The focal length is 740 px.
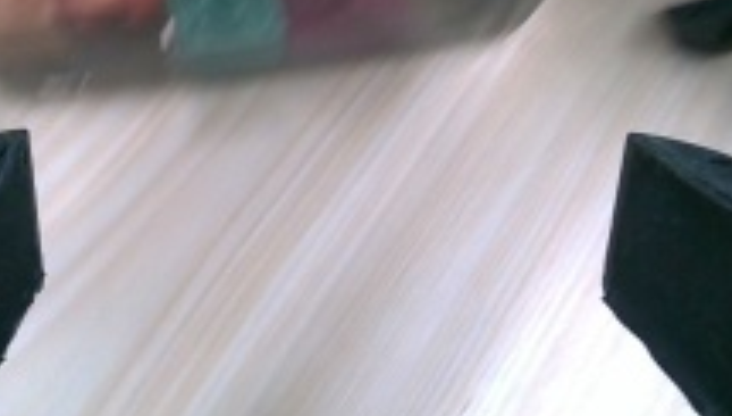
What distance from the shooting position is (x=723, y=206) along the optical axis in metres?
0.082

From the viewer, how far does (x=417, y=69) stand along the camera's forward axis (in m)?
0.255

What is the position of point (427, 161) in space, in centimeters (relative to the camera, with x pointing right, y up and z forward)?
(1.9, 1.5, 24.3)

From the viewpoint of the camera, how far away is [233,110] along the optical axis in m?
0.240

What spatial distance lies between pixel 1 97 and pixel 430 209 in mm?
145

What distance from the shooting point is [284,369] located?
21.1 centimetres

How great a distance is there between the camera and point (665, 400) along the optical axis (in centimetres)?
22.4

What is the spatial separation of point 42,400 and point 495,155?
0.155 m

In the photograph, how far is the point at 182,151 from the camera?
0.231 metres

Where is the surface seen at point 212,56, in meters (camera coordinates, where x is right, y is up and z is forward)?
(-0.048, 0.048, 0.227)

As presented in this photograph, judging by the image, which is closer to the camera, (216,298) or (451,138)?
(216,298)

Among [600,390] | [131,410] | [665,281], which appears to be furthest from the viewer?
[600,390]

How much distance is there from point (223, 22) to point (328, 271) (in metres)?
0.080

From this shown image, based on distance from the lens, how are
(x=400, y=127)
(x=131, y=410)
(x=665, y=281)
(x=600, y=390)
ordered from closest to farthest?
1. (x=665, y=281)
2. (x=131, y=410)
3. (x=600, y=390)
4. (x=400, y=127)

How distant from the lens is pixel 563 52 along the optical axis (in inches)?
10.54

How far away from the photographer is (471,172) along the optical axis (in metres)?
0.244

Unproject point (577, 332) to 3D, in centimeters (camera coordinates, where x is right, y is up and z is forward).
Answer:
(6.0, -3.5, 22.8)

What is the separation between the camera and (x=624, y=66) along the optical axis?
269 millimetres

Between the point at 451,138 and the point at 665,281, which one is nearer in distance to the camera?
the point at 665,281

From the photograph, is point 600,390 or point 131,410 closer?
point 131,410

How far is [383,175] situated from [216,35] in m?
0.069

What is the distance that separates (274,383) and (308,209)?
53mm

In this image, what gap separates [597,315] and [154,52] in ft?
0.500
